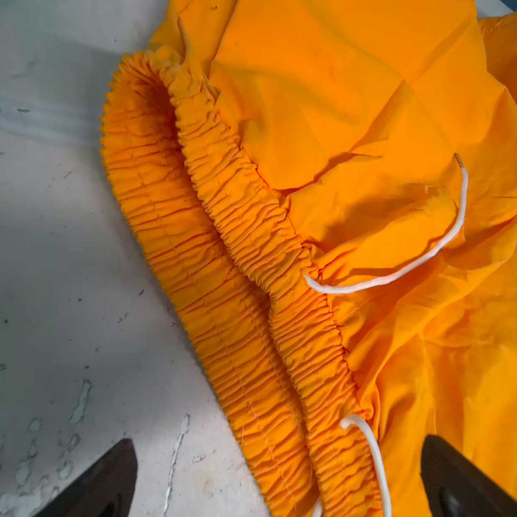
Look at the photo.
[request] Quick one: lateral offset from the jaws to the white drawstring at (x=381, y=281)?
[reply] right: 6.4 centimetres
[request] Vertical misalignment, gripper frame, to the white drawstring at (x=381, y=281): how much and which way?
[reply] up: 1.0 centimetres
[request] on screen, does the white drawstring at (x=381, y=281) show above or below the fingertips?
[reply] above
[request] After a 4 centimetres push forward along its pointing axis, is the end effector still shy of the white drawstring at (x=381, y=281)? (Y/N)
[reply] Y
